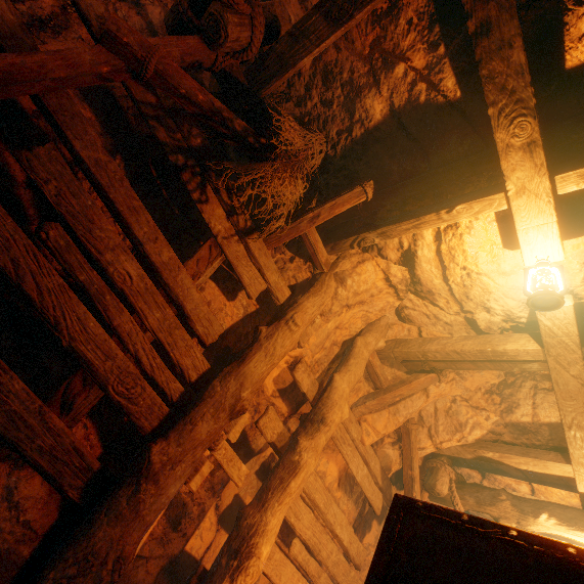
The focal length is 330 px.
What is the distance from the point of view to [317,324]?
12.9 ft

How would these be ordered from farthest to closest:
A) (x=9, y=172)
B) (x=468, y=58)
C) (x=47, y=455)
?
(x=468, y=58) > (x=9, y=172) > (x=47, y=455)

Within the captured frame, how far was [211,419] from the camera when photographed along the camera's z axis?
97.3 inches

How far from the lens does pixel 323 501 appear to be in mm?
3676

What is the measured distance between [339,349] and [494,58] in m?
3.28

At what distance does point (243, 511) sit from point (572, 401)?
3482mm

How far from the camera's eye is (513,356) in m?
3.54

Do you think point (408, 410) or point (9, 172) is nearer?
point (9, 172)

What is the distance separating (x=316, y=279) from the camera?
385 cm

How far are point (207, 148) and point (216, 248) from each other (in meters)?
0.93

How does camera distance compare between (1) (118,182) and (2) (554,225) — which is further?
(2) (554,225)

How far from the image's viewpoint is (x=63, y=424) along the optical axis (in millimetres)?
1997

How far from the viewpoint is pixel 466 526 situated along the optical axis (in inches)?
46.5

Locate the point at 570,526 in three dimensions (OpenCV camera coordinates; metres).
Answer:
(3.40, 2.87, 3.93)

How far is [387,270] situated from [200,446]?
9.66ft

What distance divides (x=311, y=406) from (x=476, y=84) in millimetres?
3498

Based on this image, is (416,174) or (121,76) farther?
(416,174)

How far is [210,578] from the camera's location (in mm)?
2420

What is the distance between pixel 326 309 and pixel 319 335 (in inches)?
13.6

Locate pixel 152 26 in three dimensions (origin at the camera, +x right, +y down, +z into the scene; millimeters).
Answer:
(-1413, -2691, 3420)

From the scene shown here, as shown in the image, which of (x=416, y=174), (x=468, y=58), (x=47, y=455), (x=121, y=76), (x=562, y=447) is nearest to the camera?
(x=47, y=455)

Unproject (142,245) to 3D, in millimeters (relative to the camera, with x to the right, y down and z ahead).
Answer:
(-1156, -351, 2537)

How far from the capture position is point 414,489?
4.46 metres
